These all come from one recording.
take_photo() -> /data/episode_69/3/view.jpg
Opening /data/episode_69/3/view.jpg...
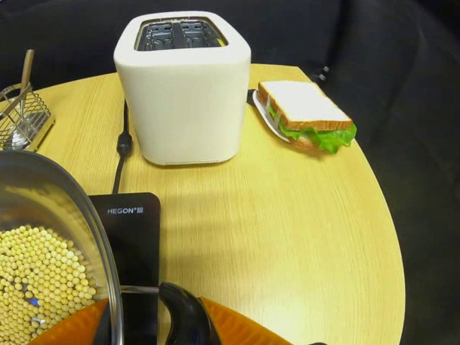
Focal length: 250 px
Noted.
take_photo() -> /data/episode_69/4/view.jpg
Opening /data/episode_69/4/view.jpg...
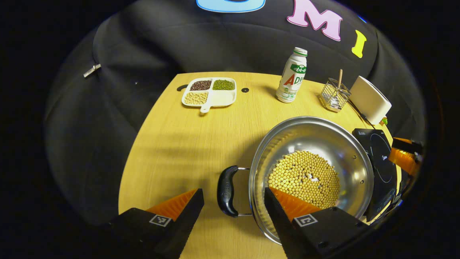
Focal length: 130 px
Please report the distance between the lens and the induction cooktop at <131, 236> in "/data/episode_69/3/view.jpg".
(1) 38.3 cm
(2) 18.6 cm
(2) 18.6 cm
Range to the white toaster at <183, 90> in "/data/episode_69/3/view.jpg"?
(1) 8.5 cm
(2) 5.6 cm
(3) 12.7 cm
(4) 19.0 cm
(4) 19.0 cm
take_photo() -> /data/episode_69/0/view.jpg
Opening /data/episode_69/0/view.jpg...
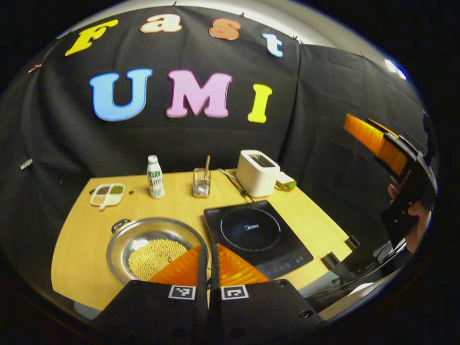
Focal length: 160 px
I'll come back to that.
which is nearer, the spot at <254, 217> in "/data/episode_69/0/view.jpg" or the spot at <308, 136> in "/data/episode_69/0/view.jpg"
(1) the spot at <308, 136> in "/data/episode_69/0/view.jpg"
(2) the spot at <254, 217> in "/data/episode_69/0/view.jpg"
(2) the spot at <254, 217> in "/data/episode_69/0/view.jpg"
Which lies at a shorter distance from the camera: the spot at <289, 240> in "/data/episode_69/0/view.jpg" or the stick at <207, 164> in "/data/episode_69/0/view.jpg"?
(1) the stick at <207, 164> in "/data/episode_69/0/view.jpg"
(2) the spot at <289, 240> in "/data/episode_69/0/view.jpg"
(2) the spot at <289, 240> in "/data/episode_69/0/view.jpg"
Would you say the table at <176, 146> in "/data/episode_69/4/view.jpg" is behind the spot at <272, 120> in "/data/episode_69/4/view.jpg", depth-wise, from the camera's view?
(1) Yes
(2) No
(2) No
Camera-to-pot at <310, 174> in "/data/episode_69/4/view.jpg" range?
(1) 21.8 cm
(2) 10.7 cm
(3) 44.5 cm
(1) 21.8 cm
